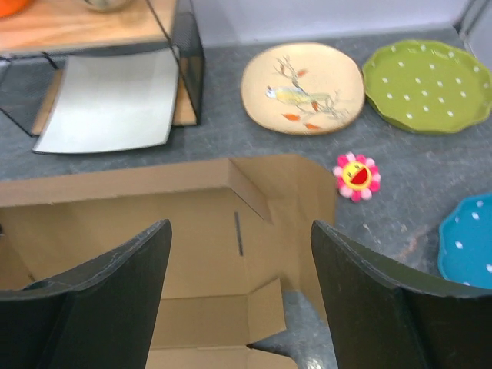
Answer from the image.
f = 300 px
Query: Given the gripper's current pointing direction, how far ahead of the fingertips is the flower toy at [356, 175]? Reply in plain English.
Result: Around 192 mm forward.
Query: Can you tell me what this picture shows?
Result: Two dark gripper fingers reach over an open cardboard box on a floral-patterned grey surface, with a pink flower-shaped item, several colourful plate-like items and a wooden-topped stand nearby.
Query: Which way, and how far, should the hand shift sideways to be centered on the flower toy at [356, 175]? Reply in plain English.
Result: About 155 mm right, I think.
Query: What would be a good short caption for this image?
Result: Gripper above an open cardboard box
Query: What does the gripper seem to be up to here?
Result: Possibly handling or reaching into a cardboard box
